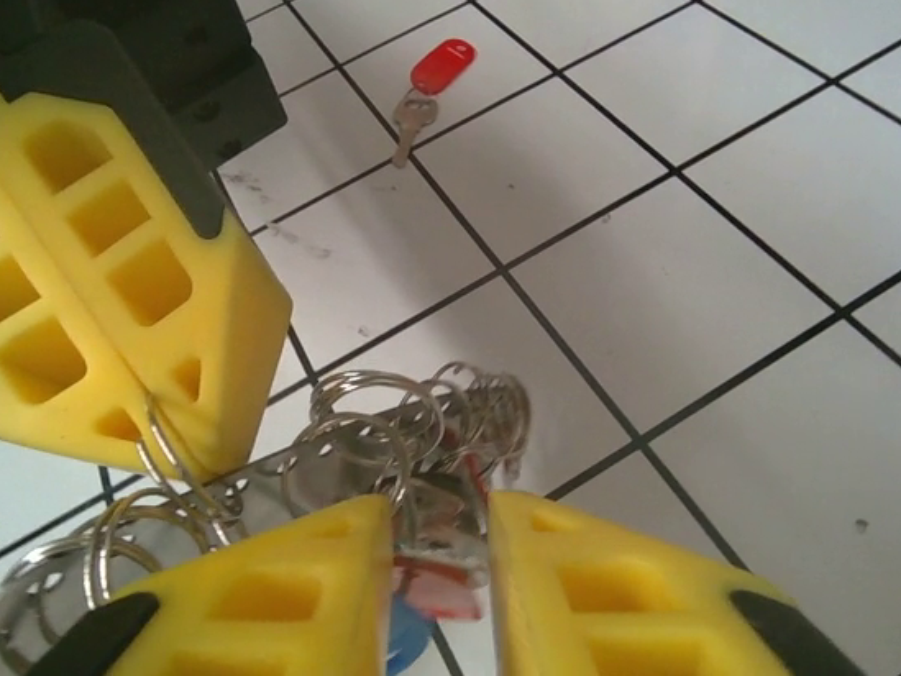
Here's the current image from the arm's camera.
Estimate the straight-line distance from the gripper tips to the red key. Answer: 13.3 inches.
